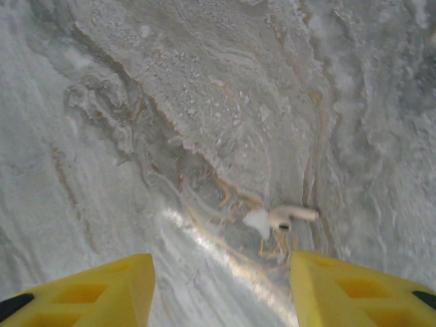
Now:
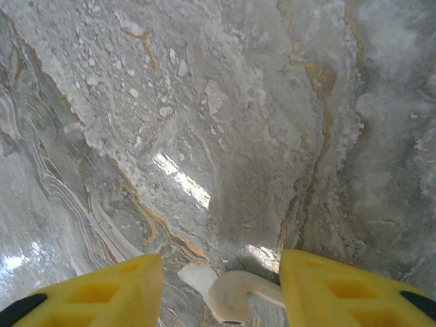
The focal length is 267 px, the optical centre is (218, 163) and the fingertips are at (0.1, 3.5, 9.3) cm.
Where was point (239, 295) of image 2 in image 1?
[284, 216]
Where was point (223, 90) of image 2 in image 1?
[268, 108]
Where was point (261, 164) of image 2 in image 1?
[291, 142]
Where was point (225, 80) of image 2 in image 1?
[270, 103]
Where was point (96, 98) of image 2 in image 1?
[192, 120]
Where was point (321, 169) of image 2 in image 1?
[321, 139]
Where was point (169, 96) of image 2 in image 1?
[239, 114]
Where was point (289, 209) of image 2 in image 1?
[307, 164]
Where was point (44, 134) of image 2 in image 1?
[152, 146]
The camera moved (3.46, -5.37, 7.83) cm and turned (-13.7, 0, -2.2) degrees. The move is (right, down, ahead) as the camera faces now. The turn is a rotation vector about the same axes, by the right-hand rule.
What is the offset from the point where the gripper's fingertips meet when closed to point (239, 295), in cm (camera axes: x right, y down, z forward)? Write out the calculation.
Same point in image 1: (284, 216)
Lens distortion: small
Corrected for the turn = (284, 216) rotated by (13.7, 0, 2.2) degrees = (282, 154)
Parallax in y = 154 - 295 = -141 px
Pixels from centre = 154 - 163 = -9 px
Depth = (focal length · move down - pixels from centre · move ahead) / parallax = (267 · (-5.37) - (-9) · 7.83) / (-141) = (-1433.79 - (-70.47)) / (-141) = -1363.32 / (-141) = 9.7 cm
Right of the camera = (x - centre x) · depth / focal length = (239 - 218) · 9.7 / 267 = 0.8 cm
Down from the camera = (y - centre y) · depth / focal length = (295 - 163) · 9.7 / 267 = 4.8 cm
Offset = (right, down, depth) - fingertips = (0.8, 4.8, 9.7) - (0.1, 3.5, 9.3) = (0.7, 1.3, 0.4) cm
Between the fingers? maybe
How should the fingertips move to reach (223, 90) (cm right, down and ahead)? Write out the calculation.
Same point in image 1: (268, 108)
Lens distortion: small
Corrected for the turn = (268, 108) rotated by (13.7, 0, 2.2) degrees = (276, 39)
Parallax in x = 276 - 223 = 53 px
Pixels from centre = 276 - 218 = 58 px
Depth = (focal length · move right - pixels from centre · move ahead) / parallax = (267 · 3.46 - 58 · 7.83) / 53 = (923.82 - 454.14) / 53 = 469.68 / 53 = 8.9 cm
Right of the camera = (x - centre x) · depth / focal length = (223 - 218) · 8.9 / 267 = 0.2 cm
Down from the camera = (y - centre y) · depth / focal length = (90 - 163) · 8.9 / 267 = -2.4 cm
Offset = (right, down, depth) - fingertips = (0.2, -2.4, 8.9) - (0.1, 3.5, 9.3) = (0.1, -5.9, -0.4) cm
Between the fingers? no
